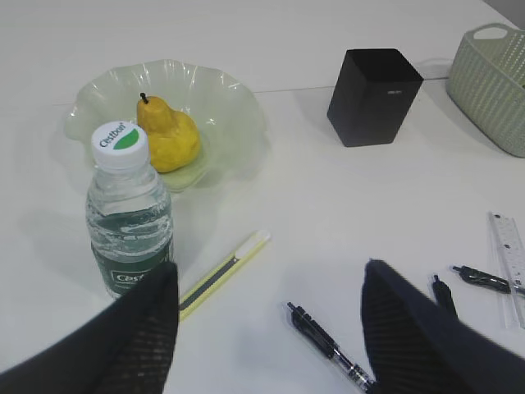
Which way, up or down in the wrist camera picture, should the jaws move so they point straight at the pen near (307, 326)?
[1] down [2] up
-> 1
In the photo, does the pear appear to the left of the hand?
[1] Yes [2] No
-> 1
What is the remaining forward travel for the fingers to reach the plate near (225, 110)?
[1] 19.6 centimeters [2] 41.5 centimeters
-> 2
How much lateral travel brings the tool tip in line with the plate?
[1] right 5.4 centimeters [2] left 5.4 centimeters
-> 2
how much further forward from the fingertips to the bottle
[1] 42.6 centimeters [2] 24.3 centimeters [3] 13.9 centimeters [4] 74.4 centimeters
-> 3
